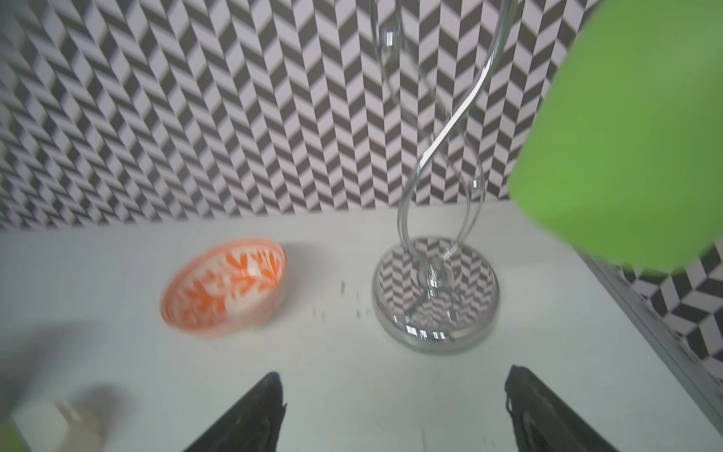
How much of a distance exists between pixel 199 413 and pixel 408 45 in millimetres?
420

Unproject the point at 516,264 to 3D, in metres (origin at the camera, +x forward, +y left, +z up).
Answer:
(0.306, -0.166, -0.032)

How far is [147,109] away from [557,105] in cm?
49.1

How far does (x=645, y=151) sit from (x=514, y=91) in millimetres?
328

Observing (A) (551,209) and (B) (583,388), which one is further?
(B) (583,388)

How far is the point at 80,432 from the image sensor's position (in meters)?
0.19

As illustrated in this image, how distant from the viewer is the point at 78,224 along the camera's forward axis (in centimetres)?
42.1

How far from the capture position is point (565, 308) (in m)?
0.26

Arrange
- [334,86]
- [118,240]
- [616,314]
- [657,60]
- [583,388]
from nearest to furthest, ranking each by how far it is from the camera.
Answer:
[657,60] < [583,388] < [616,314] < [334,86] < [118,240]

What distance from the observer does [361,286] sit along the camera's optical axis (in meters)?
0.30

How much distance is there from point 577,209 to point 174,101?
47.3cm

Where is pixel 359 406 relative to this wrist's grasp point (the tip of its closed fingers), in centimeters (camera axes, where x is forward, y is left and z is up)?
(11.3, 2.0, -8.0)

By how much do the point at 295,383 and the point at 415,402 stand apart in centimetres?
10.5

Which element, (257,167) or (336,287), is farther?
(257,167)

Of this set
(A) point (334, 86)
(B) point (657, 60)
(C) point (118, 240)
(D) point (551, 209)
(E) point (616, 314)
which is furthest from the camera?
(C) point (118, 240)

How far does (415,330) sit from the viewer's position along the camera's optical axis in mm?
234

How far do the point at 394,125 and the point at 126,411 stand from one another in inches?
15.99

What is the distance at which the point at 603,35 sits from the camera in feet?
0.27

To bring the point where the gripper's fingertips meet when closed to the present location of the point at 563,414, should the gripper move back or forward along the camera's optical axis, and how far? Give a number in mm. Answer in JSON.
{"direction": "back", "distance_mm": 25}

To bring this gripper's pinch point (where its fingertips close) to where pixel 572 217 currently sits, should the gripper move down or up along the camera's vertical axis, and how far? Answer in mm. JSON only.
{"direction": "up", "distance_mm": 58}

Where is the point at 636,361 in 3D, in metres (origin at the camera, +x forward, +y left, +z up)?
(0.223, -0.228, -0.103)

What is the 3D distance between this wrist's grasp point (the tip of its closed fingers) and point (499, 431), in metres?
0.15

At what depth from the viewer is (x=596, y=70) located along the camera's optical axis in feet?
0.27

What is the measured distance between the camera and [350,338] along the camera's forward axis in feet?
0.83

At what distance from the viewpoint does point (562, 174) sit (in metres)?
0.10

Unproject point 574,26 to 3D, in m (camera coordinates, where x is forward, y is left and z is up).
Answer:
(0.304, -0.235, 0.235)

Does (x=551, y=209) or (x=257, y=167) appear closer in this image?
(x=551, y=209)
